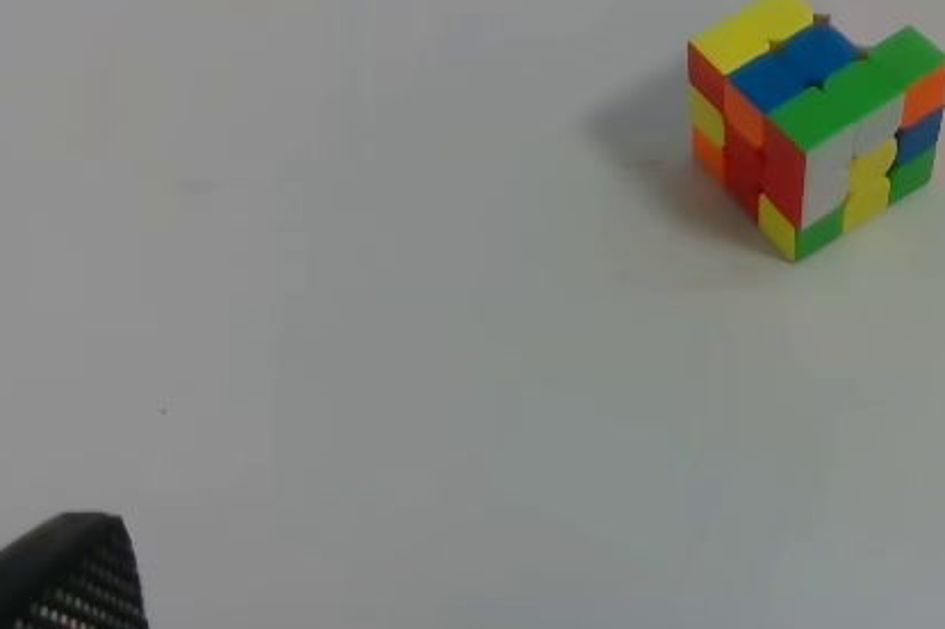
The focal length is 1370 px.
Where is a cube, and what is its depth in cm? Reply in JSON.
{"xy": [816, 108], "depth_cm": 33.7}
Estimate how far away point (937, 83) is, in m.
0.35
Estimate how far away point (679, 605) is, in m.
0.32
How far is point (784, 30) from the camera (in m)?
0.35
